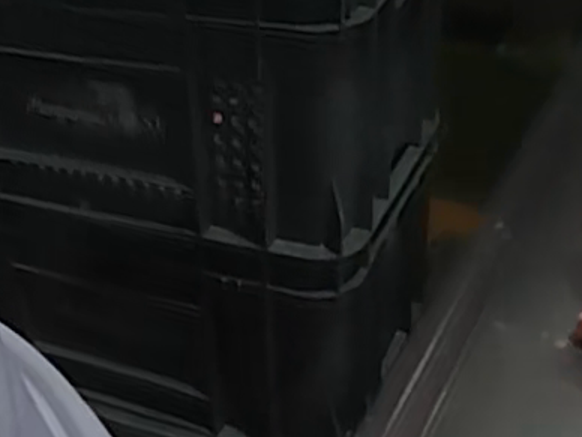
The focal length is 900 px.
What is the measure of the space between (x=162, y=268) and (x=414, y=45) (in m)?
0.328

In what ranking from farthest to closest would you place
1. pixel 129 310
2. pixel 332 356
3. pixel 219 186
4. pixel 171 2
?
pixel 332 356, pixel 129 310, pixel 219 186, pixel 171 2

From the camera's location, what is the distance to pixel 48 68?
31.28 inches

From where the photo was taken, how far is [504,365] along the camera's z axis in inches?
36.23

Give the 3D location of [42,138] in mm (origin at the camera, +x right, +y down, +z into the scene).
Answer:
(-234, -75, 825)

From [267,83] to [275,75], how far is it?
1.0 cm

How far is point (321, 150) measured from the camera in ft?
2.617

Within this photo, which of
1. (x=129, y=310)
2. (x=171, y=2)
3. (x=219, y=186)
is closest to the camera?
(x=171, y=2)

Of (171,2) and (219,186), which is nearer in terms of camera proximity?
(171,2)

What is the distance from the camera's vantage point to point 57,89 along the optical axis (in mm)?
802

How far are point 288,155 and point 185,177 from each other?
96 millimetres

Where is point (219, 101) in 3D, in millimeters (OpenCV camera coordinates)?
(-57, -94, 716)

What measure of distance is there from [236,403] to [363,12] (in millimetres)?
438

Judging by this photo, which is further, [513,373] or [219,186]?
[513,373]

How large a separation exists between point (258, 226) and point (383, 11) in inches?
8.36

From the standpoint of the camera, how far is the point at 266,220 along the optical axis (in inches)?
30.93

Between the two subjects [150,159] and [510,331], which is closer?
[150,159]

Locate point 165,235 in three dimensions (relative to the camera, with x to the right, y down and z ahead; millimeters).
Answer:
(-116, 15, 824)

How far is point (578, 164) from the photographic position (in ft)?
4.491

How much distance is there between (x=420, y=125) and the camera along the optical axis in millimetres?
985

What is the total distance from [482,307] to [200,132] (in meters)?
0.419

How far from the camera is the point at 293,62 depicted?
2.305 ft

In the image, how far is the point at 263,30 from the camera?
0.685 meters
